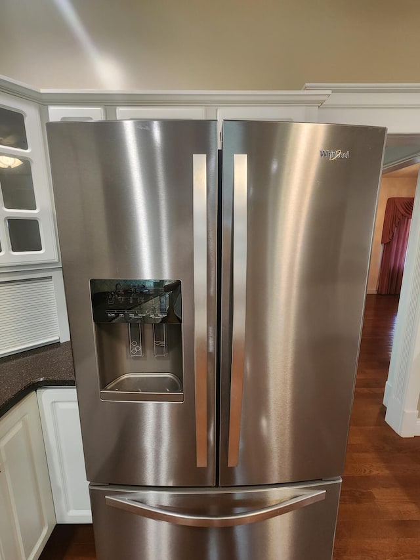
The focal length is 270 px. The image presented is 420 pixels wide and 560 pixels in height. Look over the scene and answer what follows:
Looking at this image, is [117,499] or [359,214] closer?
[359,214]

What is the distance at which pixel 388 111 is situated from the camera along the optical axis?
1.51 m

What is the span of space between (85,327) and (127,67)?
1427 mm

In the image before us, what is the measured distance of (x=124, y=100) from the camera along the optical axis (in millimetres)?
1279

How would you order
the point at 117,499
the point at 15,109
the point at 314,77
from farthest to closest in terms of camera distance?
the point at 314,77, the point at 15,109, the point at 117,499

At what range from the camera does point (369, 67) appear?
153 centimetres

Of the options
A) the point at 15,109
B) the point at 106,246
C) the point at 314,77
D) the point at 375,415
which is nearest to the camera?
the point at 106,246

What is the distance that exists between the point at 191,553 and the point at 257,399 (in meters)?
0.71

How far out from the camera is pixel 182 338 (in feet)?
2.93

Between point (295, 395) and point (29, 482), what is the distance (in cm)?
119

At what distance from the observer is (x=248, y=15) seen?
1.43m

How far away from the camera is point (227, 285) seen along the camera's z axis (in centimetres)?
86

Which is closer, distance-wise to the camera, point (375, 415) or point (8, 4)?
point (8, 4)

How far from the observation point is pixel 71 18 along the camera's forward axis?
1.41 metres

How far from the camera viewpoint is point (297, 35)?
148 centimetres

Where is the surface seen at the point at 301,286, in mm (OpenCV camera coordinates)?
(295, 21, 873)

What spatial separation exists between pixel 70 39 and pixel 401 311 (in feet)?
9.12

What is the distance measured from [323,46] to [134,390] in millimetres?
1988

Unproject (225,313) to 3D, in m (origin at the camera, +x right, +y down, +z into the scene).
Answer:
(0.05, 0.11, 0.88)

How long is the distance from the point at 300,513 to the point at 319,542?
0.20 metres

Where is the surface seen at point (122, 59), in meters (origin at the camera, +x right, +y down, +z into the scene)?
(-0.47, -1.19, 1.46)

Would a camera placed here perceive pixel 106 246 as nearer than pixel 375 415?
Yes

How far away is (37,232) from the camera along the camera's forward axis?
1.37 meters
